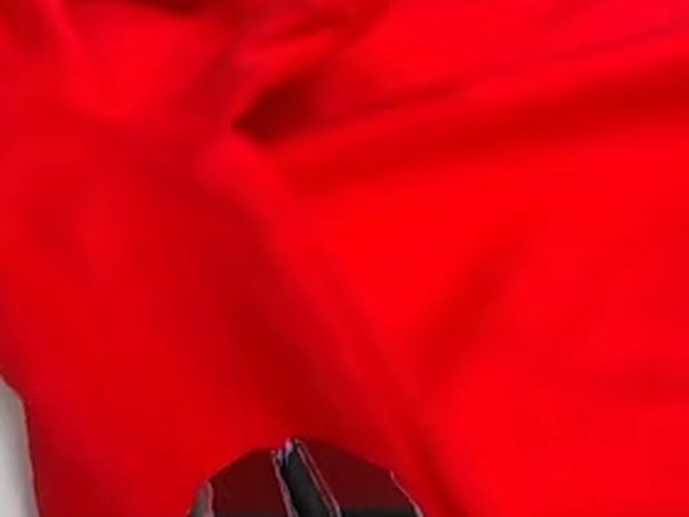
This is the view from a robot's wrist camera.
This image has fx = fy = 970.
Operator: I'd like the distance from the camera to the spot at x=498, y=50. Report lengths in cm.
Robot: 21.3
Operator: From the camera's point of view, is the spot at x=454, y=161 or the spot at x=658, y=397 farther away?
Robot: spot at x=454, y=161
Operator: how far the spot at x=362, y=299 from the spot at x=658, y=397
Report lengths in cm.
Robot: 5.0
Operator: I want to know how far the spot at x=451, y=439 is from the camera. Report lengths in cm.
Robot: 13.0
Operator: How far into the scene is the spot at x=392, y=146, counting from the camera, in cm?
Robot: 18.1
Operator: Estimate the distance from the camera to the spot at x=569, y=326. Report lengths in cm.
Robot: 16.2
